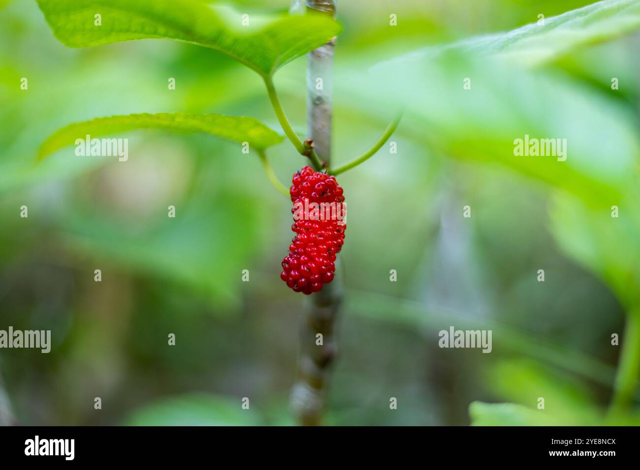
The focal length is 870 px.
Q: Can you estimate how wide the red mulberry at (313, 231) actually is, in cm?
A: ~1.3 cm
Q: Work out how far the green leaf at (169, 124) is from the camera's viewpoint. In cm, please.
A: ~20.3 cm
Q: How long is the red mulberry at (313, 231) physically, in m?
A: ~0.030 m
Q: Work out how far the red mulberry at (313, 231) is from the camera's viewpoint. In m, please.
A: ~0.217 m
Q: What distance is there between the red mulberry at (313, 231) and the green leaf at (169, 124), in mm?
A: ~44 mm
